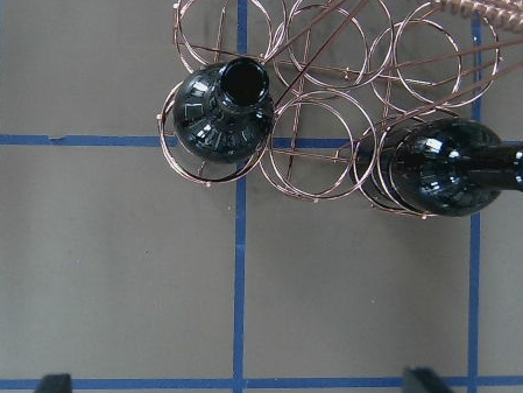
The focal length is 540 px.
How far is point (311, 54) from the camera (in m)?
0.537
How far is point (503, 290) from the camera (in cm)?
54.2
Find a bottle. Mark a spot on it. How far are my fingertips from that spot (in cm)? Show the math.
Where the fingertips would meet: at (234, 382), depth: about 16.0 cm
Bottle: at (445, 166), depth: about 36.4 cm
Forward = object depth - fingertip depth = 36.4 - 16.0 = 20.4 cm
Right of the fingertips: about 15.7 cm
Down from the fingertips: about -6.9 cm
Distance = sqrt(forward^2 + right^2 + down^2) = sqrt(20.4^2 + 15.7^2 + (-6.9)^2) = 26.7 cm
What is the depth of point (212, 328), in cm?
53.1
